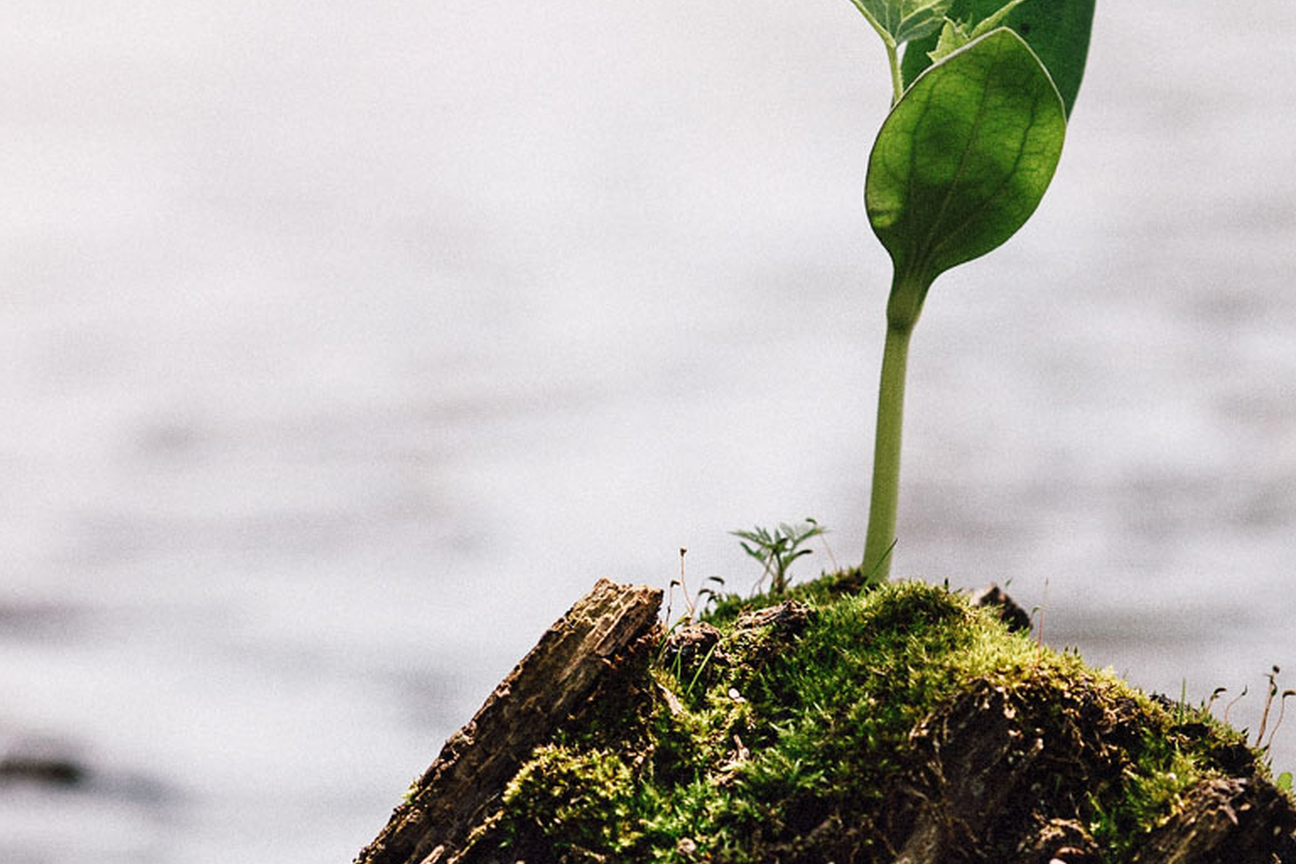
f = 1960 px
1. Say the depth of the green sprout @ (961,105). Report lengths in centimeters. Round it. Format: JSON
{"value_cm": 21}
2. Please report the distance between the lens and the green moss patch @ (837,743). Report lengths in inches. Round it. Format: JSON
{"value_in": 8}
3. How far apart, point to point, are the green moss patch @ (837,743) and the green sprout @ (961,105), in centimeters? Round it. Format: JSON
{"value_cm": 7}
